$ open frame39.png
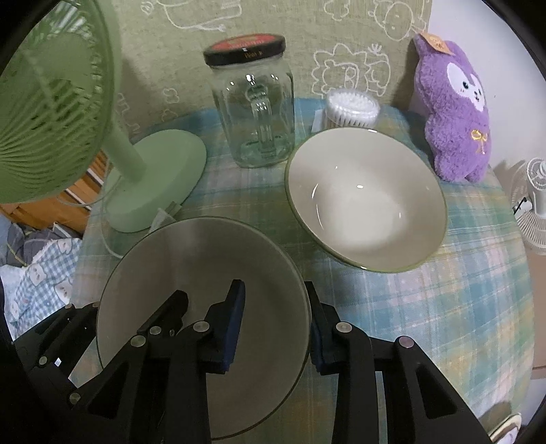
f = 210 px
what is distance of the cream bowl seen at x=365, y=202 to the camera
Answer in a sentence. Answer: It's about 17.2 cm away.
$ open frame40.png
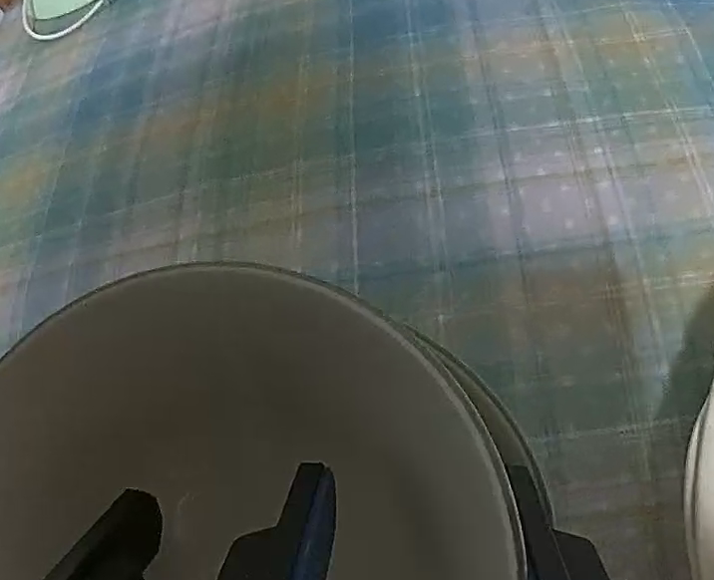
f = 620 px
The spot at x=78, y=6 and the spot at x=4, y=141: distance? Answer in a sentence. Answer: I get 13.3 cm.
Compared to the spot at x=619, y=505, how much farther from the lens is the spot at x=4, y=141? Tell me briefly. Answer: 18.6 cm farther.
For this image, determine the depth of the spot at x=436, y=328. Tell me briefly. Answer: About 21.3 cm.
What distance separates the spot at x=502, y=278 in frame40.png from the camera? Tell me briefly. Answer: Roughly 21.5 cm.
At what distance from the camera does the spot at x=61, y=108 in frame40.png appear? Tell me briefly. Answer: Looks like 34.8 cm.
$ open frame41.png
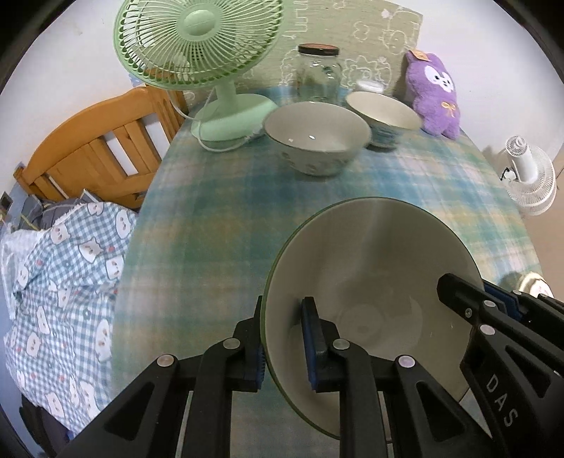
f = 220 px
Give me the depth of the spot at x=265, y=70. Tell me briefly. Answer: Maybe 36.6 cm.
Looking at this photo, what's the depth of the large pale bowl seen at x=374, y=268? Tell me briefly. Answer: Around 13.5 cm.
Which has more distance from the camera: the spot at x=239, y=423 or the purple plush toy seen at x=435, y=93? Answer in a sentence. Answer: That would be the purple plush toy seen at x=435, y=93.
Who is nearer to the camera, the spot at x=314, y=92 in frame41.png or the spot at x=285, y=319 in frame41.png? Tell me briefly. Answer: The spot at x=285, y=319 in frame41.png, I think.
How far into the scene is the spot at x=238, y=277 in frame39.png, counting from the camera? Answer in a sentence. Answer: That's 13.6 cm.
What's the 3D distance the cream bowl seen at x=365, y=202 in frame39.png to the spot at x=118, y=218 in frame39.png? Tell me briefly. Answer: 27.6 cm or so.
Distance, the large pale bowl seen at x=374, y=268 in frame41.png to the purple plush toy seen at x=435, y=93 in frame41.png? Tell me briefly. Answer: Straight line: 44.3 cm.
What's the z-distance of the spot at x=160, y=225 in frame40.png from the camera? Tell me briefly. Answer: Maybe 27.3 cm.
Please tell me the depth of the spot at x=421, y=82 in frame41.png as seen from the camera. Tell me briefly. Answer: Close to 28.9 cm.
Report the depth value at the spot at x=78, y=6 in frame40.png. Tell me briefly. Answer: Around 40.8 cm.
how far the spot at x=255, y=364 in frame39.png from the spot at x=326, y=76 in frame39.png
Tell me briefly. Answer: Somewhere around 34.5 cm.
